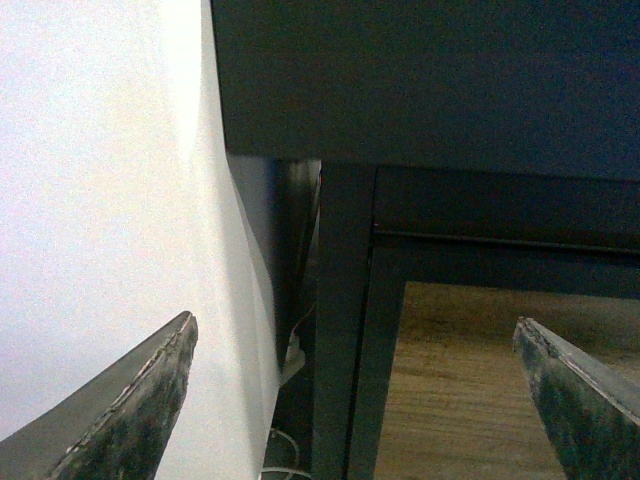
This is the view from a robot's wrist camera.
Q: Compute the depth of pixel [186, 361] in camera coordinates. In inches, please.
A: 3.7 in.
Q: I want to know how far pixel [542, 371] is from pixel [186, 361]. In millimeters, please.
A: 82 mm.
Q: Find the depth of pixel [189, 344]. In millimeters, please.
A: 96 mm.
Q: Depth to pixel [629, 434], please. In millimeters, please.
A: 68 mm.
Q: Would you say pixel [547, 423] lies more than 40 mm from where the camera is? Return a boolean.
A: True
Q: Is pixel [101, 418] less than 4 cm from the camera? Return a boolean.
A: False
